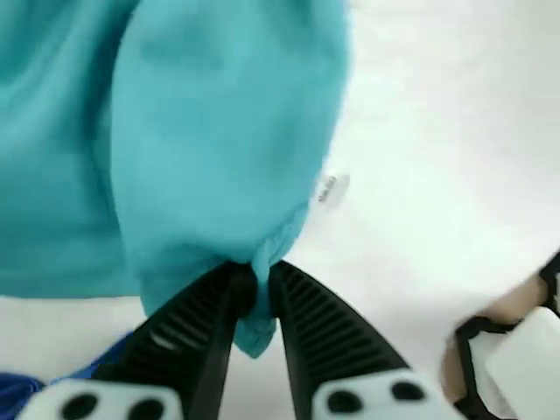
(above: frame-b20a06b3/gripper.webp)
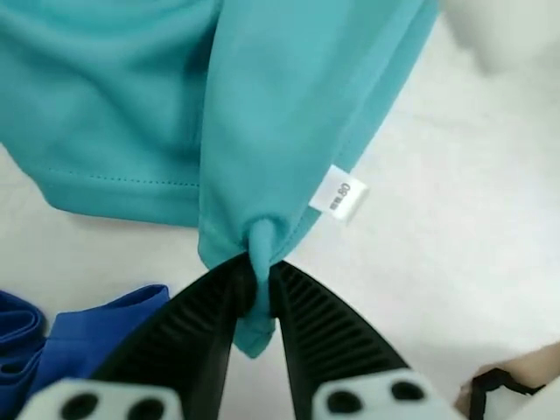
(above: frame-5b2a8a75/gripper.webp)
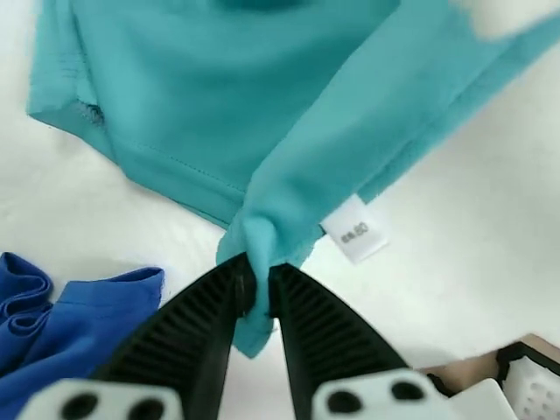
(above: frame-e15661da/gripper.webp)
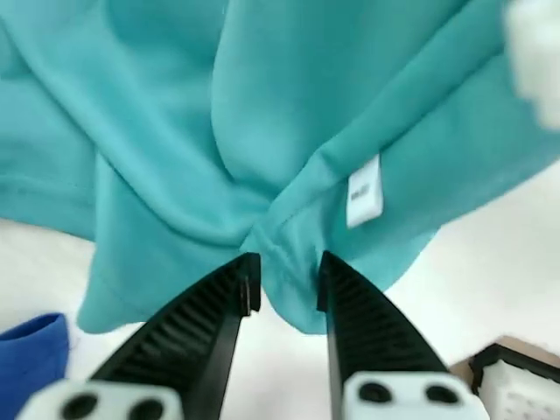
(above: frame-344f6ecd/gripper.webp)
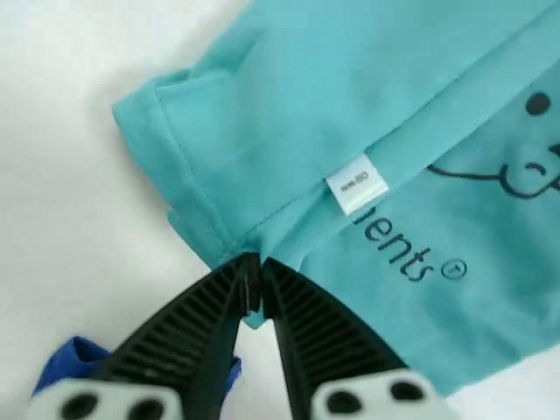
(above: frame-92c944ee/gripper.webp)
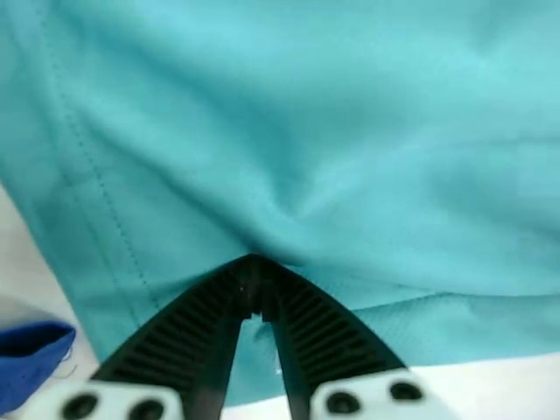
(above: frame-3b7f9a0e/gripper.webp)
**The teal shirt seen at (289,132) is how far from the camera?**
110 mm

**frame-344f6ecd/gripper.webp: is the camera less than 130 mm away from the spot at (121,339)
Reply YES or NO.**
NO

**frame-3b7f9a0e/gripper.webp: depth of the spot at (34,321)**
126 mm

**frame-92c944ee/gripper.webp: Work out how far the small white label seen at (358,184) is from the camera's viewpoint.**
153 mm

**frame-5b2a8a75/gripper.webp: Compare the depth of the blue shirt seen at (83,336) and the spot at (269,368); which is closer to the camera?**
The blue shirt seen at (83,336)

